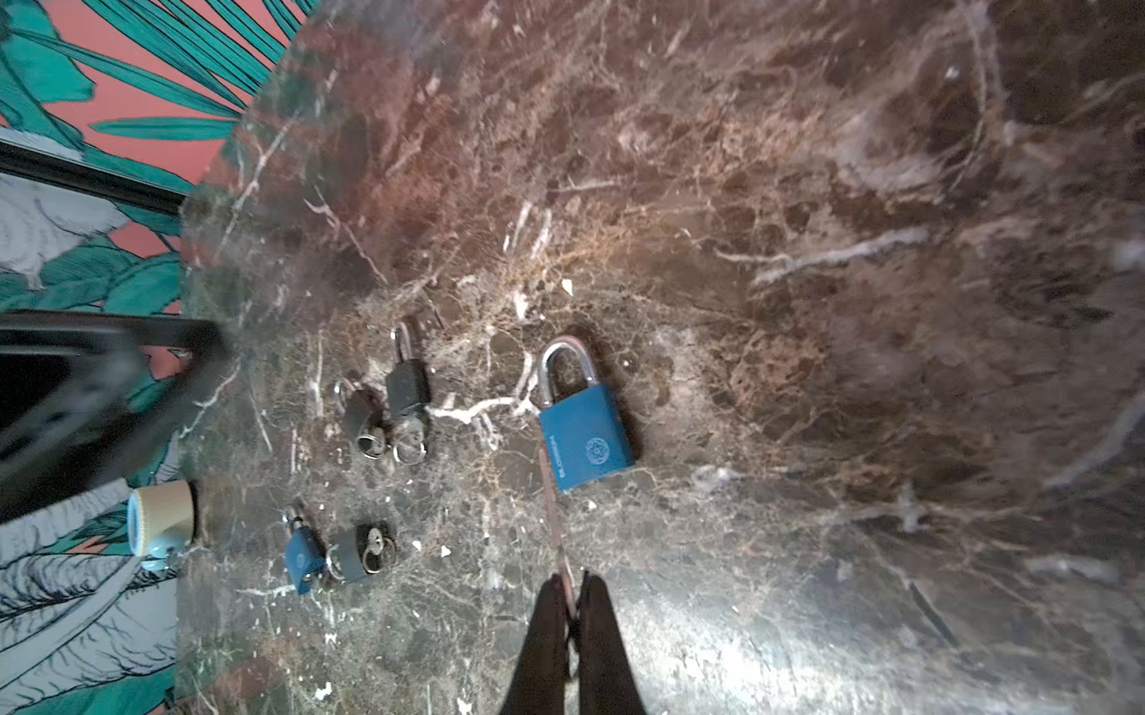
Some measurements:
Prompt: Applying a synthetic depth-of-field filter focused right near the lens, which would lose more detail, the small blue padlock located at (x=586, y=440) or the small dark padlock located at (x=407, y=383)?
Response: the small dark padlock

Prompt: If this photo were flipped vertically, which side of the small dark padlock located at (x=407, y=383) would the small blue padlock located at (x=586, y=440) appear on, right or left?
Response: right

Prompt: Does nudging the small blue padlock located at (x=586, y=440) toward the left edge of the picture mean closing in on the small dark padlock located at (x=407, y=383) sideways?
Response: yes

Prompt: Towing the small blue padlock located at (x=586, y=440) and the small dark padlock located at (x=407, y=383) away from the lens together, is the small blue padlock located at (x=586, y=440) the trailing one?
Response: yes

